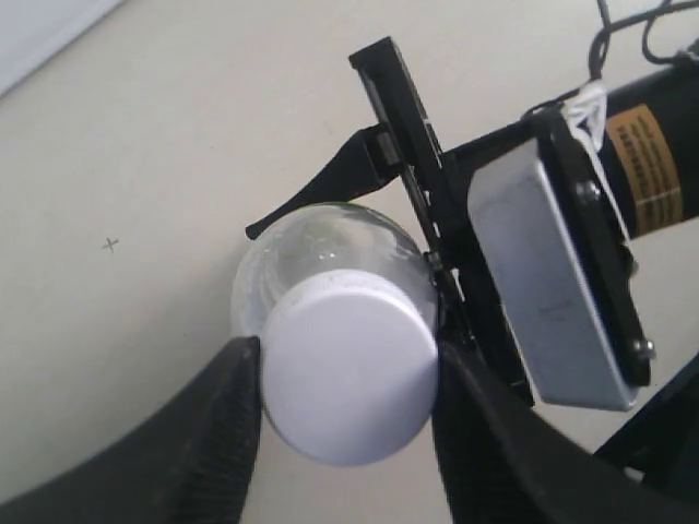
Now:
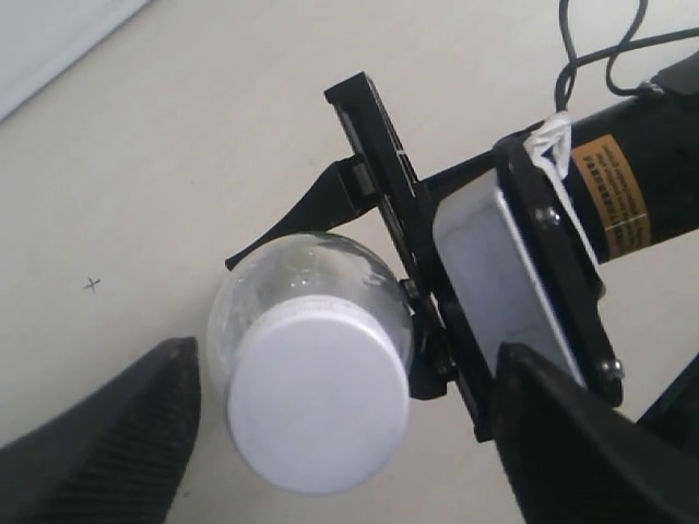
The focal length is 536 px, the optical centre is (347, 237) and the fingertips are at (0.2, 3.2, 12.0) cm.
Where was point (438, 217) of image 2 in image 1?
[473, 189]
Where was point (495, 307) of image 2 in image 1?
[529, 283]
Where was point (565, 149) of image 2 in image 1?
[600, 119]
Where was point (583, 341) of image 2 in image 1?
[617, 319]
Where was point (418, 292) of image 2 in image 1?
[442, 264]
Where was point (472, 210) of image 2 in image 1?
[510, 182]
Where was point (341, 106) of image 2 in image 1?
[365, 72]
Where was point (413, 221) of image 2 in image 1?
[440, 192]
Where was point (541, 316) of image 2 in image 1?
[577, 293]
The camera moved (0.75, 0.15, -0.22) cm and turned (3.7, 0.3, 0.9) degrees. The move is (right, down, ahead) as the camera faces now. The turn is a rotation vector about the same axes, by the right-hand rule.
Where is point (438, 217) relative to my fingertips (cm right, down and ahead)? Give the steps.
Match in image 1: (473, 189)
Lens distortion: small
Corrected for the turn = (473, 189) rotated by (-3.7, -0.3, -0.9) degrees = (469, 222)
Parallax in x = 469 - 438 = 31 px
Pixels from centre = 469 - 347 = 122 px
Depth = (focal length · move right - pixels from centre · move ahead) / parallax = (536 · 0.75 - 122 · (-0.22)) / 31 = (402 - (-26.84)) / 31 = 428.84 / 31 = 13.8 cm
Right of the camera = (x - centre x) · depth / focal length = (438 - 347) · 13.8 / 536 = 2.3 cm
Down from the camera = (y - centre y) · depth / focal length = (217 - 237) · 13.8 / 536 = -0.5 cm
From the fingertips = (right, down, depth) - fingertips = (2.3, -0.5, 13.8) - (0.2, 3.2, 12.0) = (2.1, -3.7, 1.8) cm
If I closed now, would that point be between the fingertips? no
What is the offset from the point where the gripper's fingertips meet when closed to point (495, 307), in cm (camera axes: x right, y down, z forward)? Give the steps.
Match in image 1: (529, 283)
Lens distortion: small
Corrected for the turn = (529, 283) rotated by (-3.7, -0.3, -0.9) degrees = (528, 315)
Parallax in x = 528 - 495 = 33 px
Pixels from centre = 528 - 347 = 181 px
Depth = (focal length · move right - pixels from centre · move ahead) / parallax = (536 · 0.75 - 181 · (-0.22)) / 33 = (402 - (-39.82)) / 33 = 441.82 / 33 = 13.4 cm
Right of the camera = (x - centre x) · depth / focal length = (495 - 347) · 13.4 / 536 = 3.7 cm
Down from the camera = (y - centre y) · depth / focal length = (307 - 237) · 13.4 / 536 = 1.8 cm
From the fingertips = (right, down, depth) - fingertips = (3.7, 1.8, 13.4) - (0.2, 3.2, 12.0) = (3.5, -1.4, 1.4) cm
If I closed now, would that point be between the fingertips? no
